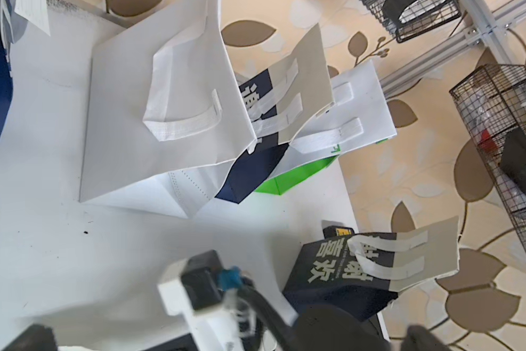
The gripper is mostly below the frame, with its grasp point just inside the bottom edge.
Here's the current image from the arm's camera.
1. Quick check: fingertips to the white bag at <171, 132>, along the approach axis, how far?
The white bag at <171, 132>: 292 millimeters.
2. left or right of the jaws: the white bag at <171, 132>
My answer: left.
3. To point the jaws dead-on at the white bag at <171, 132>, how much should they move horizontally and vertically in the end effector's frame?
It's 62 millimeters to the left and 81 millimeters down in the gripper's frame.
